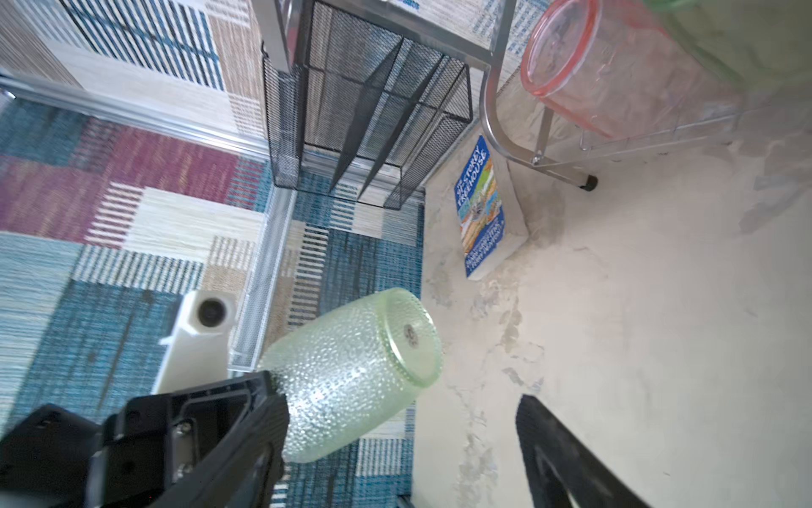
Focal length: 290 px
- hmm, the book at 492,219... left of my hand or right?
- Right
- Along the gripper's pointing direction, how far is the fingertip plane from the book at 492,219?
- 13.4 inches
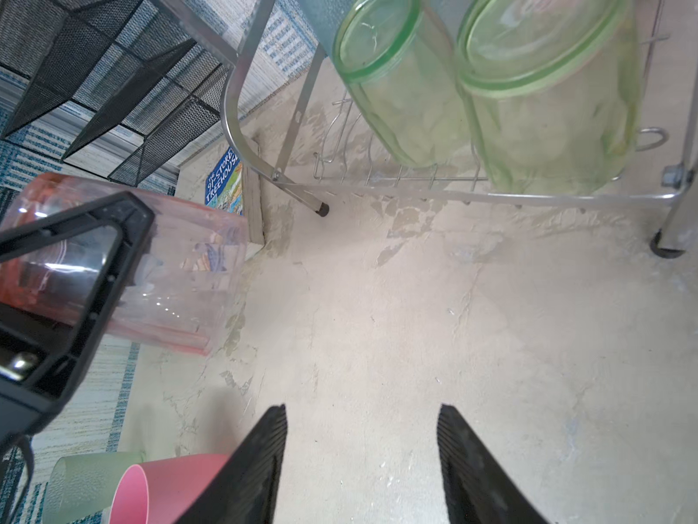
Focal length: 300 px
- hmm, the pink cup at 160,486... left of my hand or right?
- Left
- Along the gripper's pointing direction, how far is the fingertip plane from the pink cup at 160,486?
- 3.6 inches
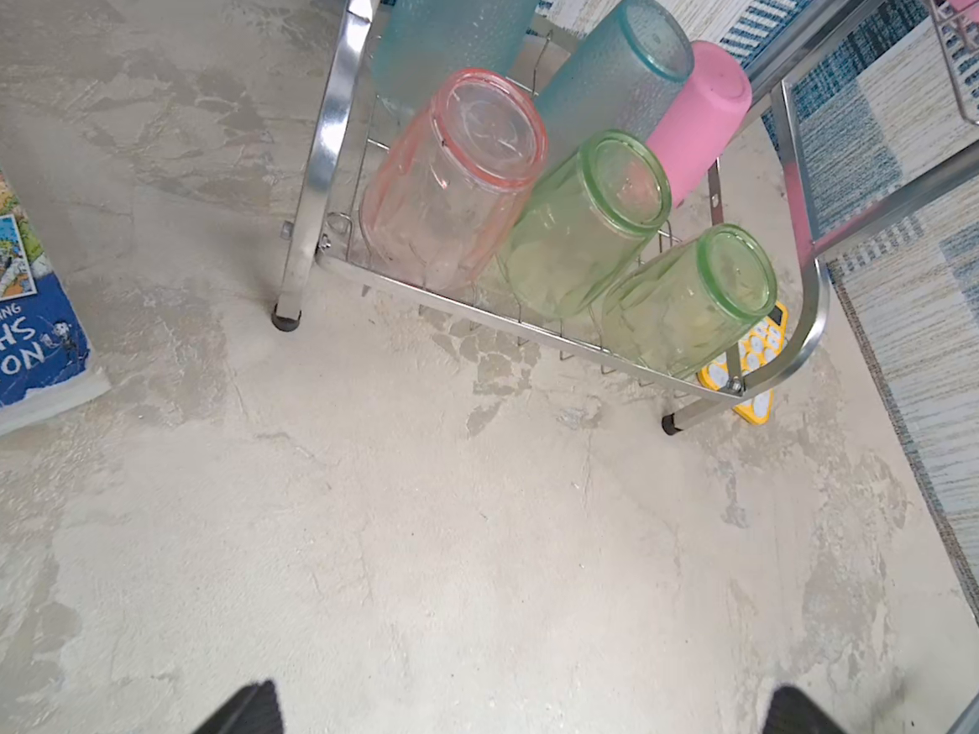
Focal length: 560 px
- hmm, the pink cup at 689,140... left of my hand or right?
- Right
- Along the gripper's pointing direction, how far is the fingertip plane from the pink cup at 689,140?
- 14.5 inches
